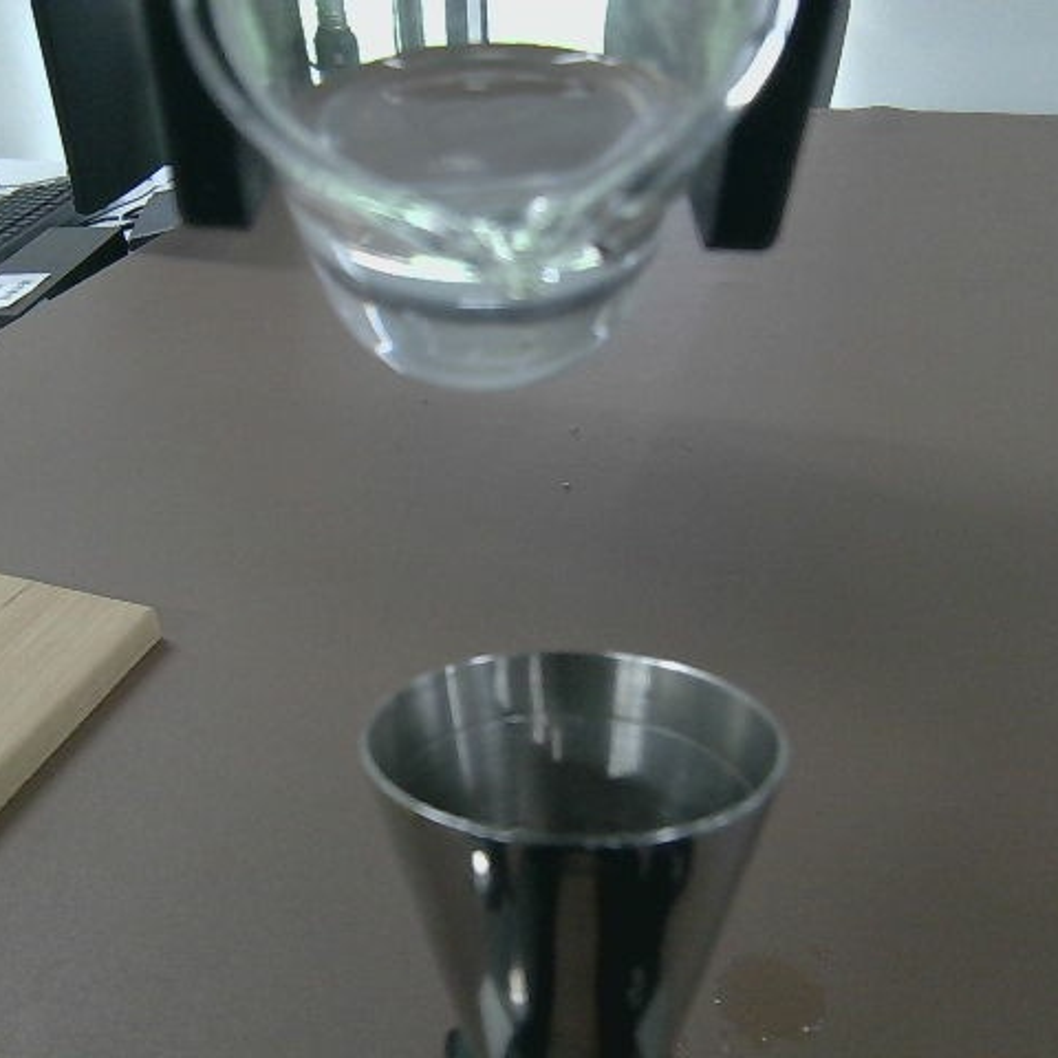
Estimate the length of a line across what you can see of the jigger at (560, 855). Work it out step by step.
Real size ≈ 3.9 cm
Endpoints: (400, 855), (748, 855)
Apparent size = 748 - 400 = 348 px
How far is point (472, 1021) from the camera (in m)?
0.126
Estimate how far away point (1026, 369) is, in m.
0.610
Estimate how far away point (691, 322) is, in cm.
68.9
